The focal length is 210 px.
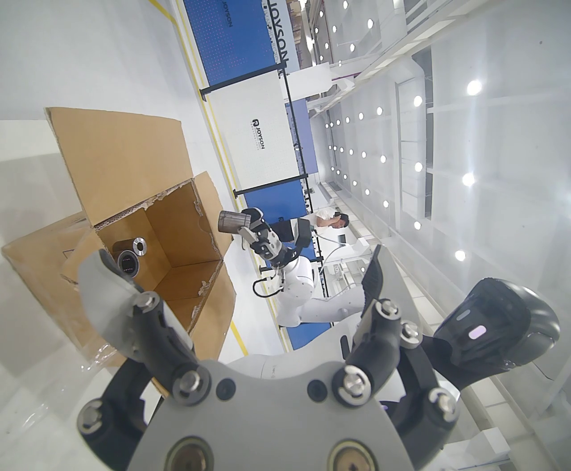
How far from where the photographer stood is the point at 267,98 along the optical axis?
2.688 m

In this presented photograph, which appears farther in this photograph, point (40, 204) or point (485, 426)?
point (485, 426)

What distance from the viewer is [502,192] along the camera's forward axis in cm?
382.6

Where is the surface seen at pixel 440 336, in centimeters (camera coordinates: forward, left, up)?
(51.9, -42.4, -24.5)

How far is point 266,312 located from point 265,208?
1.822m

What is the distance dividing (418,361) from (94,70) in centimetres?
188.0

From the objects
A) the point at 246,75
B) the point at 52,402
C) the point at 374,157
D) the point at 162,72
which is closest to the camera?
the point at 52,402

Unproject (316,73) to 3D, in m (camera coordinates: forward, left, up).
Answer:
(5.804, -1.228, 4.652)

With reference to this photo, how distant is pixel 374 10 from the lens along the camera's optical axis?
195.81 inches

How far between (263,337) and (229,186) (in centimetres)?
239.4

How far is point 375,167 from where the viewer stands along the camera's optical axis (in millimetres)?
7381

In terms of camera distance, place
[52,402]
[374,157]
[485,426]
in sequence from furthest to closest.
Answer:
[374,157] > [485,426] > [52,402]

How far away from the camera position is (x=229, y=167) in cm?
312.5

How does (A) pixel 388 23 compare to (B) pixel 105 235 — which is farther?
(A) pixel 388 23

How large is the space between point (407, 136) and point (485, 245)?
340.2cm

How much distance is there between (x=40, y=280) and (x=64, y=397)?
17.8 cm

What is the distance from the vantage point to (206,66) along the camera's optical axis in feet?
8.514

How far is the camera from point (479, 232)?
4.472 m

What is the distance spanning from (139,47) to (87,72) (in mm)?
813

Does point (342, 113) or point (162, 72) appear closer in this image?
point (162, 72)

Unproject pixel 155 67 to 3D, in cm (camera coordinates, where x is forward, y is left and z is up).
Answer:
(182.6, 105.8, 155.5)

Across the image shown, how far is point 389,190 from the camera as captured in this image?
7.047m

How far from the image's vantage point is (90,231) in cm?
23.4
